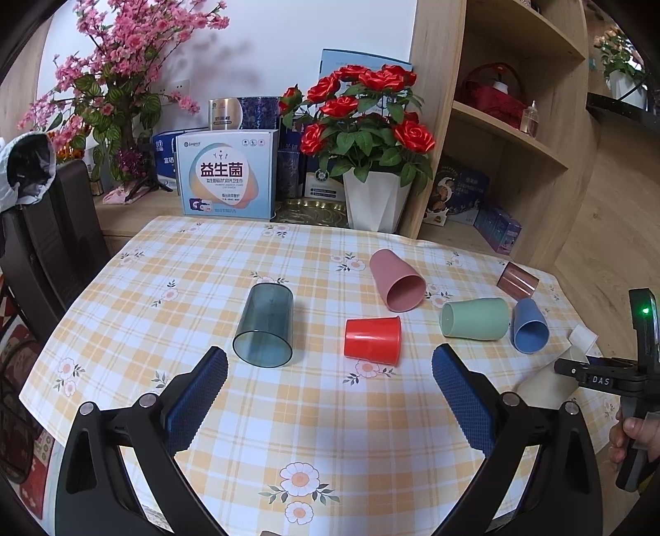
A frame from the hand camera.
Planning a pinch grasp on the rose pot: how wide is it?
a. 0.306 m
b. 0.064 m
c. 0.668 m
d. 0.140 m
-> d
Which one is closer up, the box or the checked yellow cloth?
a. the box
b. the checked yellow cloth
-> b
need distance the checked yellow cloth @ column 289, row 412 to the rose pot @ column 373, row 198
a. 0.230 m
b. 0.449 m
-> b
